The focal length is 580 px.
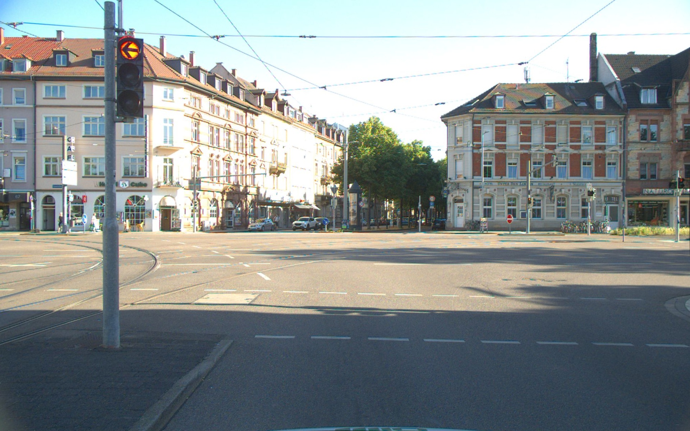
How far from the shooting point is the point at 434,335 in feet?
24.0

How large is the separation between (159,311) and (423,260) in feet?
36.4

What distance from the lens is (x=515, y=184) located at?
190 feet

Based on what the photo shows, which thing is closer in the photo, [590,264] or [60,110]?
[590,264]

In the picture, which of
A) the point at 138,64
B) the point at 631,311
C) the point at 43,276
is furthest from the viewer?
the point at 43,276

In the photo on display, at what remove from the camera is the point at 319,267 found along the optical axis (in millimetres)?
15319

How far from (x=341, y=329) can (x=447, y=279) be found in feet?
19.9

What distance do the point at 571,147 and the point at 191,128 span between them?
127 ft

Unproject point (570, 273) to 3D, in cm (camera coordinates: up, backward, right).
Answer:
(-149, -1487, 563)

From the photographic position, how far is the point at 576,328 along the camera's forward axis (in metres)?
7.91

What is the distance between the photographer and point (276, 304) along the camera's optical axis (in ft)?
30.0

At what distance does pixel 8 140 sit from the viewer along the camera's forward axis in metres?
56.9

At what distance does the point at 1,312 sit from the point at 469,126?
53.2 meters

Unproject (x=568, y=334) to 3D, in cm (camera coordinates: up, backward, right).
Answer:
(-151, -751, 281)

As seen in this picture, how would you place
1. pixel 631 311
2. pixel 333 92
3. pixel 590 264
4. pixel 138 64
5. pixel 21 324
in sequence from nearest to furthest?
1. pixel 138 64
2. pixel 21 324
3. pixel 631 311
4. pixel 590 264
5. pixel 333 92

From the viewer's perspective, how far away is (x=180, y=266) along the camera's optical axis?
15.6 meters

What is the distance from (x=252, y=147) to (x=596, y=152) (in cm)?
4103

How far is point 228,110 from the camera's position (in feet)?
226

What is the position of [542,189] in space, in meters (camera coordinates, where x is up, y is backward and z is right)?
(2.15, -57.96, 19.14)

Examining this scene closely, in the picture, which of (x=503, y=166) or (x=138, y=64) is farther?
(x=503, y=166)

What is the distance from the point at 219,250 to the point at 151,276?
9554mm

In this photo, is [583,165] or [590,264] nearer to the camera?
[590,264]

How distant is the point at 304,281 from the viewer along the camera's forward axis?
1246 centimetres
